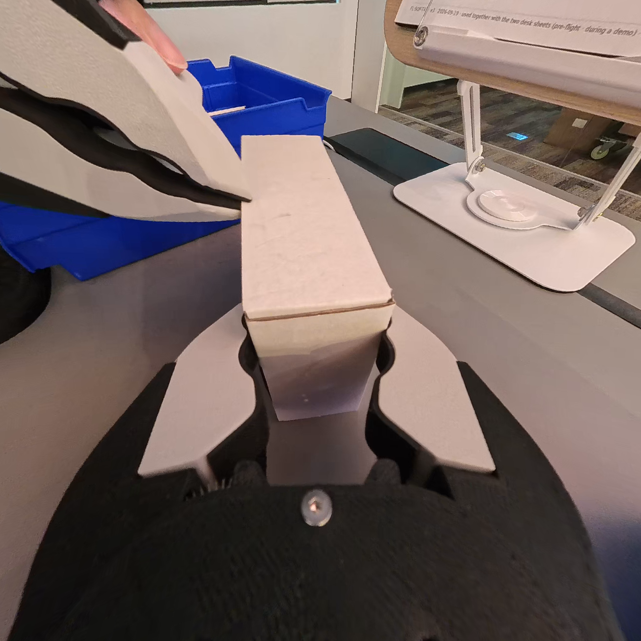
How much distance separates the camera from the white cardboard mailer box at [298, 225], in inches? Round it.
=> 4 inches.
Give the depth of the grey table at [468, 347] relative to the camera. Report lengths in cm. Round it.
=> Maybe 20 centimetres.
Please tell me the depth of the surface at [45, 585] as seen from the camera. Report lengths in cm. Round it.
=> It's about 4 centimetres away.
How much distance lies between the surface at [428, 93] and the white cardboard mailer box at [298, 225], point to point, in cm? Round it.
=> That's roughly 456 centimetres.
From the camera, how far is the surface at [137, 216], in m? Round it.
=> 0.12 metres or so.
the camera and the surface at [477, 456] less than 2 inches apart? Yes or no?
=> No.
